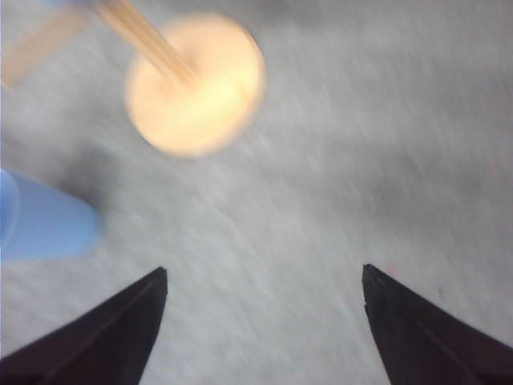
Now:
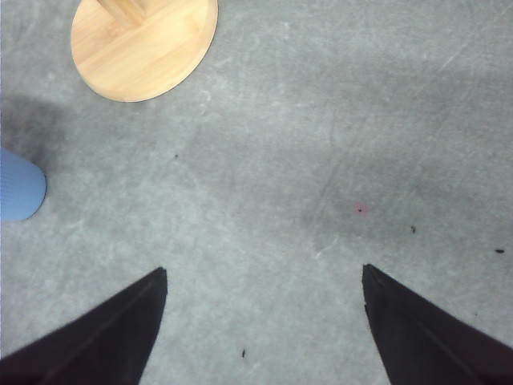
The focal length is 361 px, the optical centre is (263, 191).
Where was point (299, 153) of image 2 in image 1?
[331, 211]
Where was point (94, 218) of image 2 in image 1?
[141, 258]
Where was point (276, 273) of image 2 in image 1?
[307, 325]
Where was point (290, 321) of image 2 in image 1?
[319, 373]
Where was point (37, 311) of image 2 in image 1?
hidden
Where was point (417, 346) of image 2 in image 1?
on the gripper
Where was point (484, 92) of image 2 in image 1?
out of view
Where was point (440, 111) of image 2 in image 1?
[470, 180]
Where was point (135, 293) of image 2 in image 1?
on the gripper
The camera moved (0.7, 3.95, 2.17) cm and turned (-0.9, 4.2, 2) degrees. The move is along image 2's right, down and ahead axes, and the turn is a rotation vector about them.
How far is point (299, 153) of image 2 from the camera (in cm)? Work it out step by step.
In image 1: (331, 211)
Lens distortion: small
Without the rotation = (331, 211) rotated by (0.9, -4.2, -2) degrees = (304, 203)
Parallax in y = 203 − 153 = 50 px
Pixels from centre = 203 − 191 = 12 px
Depth = (focal length × move down − pixels from centre × move ahead) ÷ parallax = (361 × 3.95 − 12 × 2.17) ÷ 50 = (1425.95 − 26.04) ÷ 50 = 1399.91 ÷ 50 = 28.0 cm
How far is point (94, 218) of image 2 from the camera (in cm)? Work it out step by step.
In image 1: (141, 258)
Lens distortion: small
Without the rotation = (141, 258) rotated by (0.9, -4.2, -2) degrees = (114, 259)
Parallax in y = 259 − 218 = 41 px
Pixels from centre = 259 − 191 = 68 px
Depth = (focal length × move down − pixels from centre × move ahead) ÷ parallax = (361 × 3.95 − 68 × 2.17) ÷ 41 = (1425.95 − 147.56) ÷ 41 = 1278.39 ÷ 41 = 31.2 cm
